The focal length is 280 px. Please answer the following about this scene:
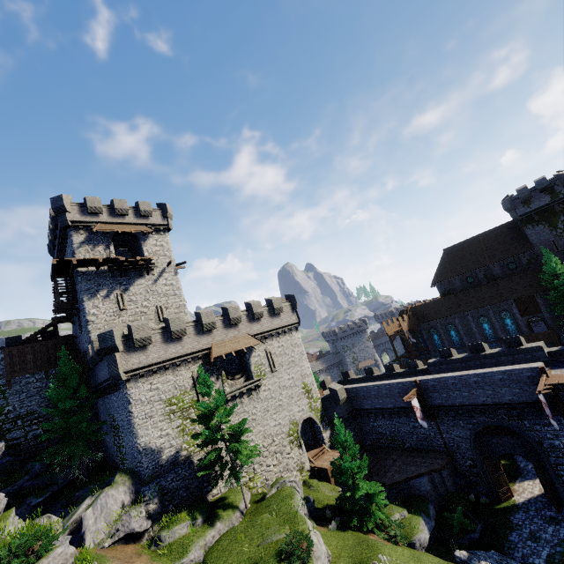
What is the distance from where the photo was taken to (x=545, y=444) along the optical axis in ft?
71.8

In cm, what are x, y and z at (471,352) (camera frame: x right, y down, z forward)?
(1892, 701, 2822)

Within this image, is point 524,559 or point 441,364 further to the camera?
point 441,364

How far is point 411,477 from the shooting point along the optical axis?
25.1 meters

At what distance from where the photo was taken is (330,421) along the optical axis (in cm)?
3309

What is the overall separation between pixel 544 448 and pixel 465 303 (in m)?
28.2

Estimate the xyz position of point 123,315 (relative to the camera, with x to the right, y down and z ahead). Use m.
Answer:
(-15.89, 3.32, 28.33)

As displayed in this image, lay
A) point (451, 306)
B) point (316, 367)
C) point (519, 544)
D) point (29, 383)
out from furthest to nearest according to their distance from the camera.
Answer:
point (316, 367) → point (451, 306) → point (29, 383) → point (519, 544)

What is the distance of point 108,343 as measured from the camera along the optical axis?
21.5 m

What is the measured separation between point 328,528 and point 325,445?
35.8ft

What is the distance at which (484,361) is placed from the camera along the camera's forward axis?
2694 cm

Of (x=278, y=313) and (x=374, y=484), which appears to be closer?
(x=374, y=484)

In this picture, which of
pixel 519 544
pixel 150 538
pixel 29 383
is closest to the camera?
pixel 150 538

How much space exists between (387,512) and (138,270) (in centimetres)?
3185

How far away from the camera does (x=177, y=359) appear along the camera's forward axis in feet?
80.4

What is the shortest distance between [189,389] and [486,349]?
28.2 meters

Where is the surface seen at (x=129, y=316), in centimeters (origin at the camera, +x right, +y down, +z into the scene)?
(-1549, 353, 2858)

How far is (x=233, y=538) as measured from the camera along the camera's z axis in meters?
17.7

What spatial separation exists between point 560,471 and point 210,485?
2687 cm

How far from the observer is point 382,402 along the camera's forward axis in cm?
3117

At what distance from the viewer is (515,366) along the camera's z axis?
22906 mm

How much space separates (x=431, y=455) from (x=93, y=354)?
32.1 m

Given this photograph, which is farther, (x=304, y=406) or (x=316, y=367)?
(x=316, y=367)
